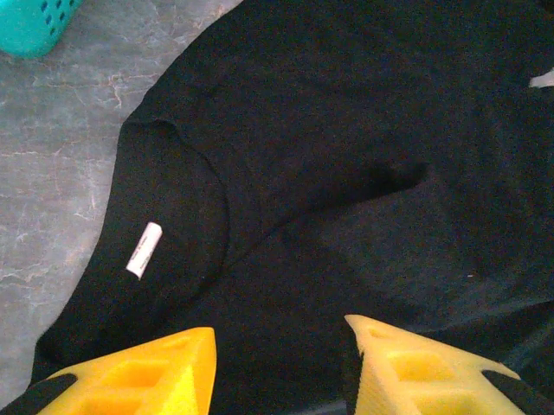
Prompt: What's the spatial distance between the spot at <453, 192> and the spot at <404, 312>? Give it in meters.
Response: Approx. 0.106 meters.

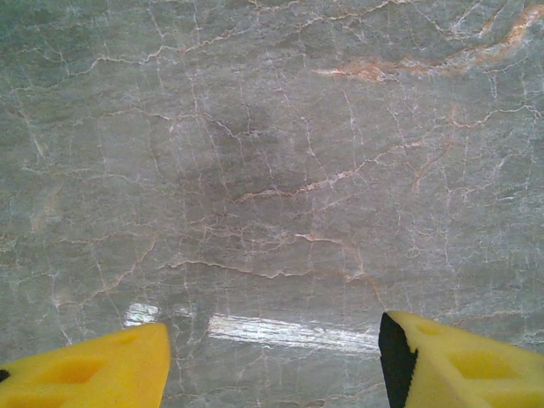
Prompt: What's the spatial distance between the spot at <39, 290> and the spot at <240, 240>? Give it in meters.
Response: Approx. 0.101 meters.

